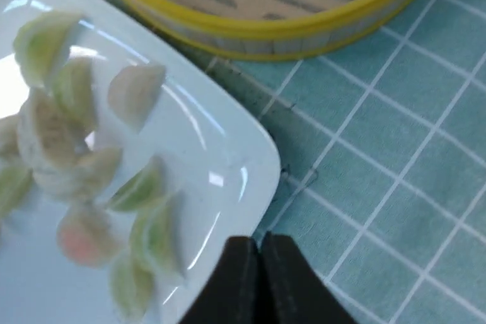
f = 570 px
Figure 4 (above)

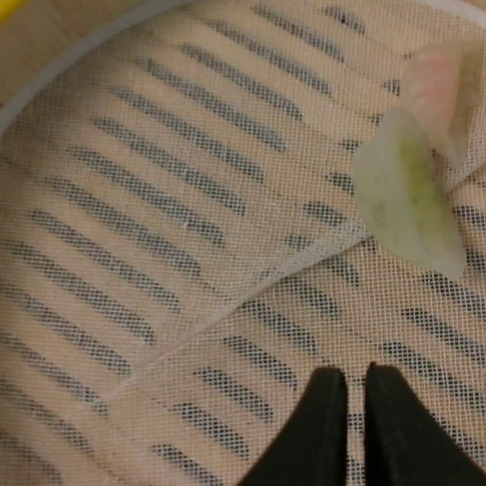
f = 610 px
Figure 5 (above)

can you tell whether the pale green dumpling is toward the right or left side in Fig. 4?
Left
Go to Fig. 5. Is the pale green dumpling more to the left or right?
Right
